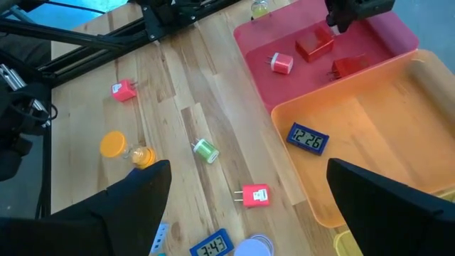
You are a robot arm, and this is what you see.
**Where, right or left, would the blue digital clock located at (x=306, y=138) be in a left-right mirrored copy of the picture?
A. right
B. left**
B

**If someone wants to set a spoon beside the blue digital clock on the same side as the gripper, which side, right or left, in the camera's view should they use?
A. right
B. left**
B

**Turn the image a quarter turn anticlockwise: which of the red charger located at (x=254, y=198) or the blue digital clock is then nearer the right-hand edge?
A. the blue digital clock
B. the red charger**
B

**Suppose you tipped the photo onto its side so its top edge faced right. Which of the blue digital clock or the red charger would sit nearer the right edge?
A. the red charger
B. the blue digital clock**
B

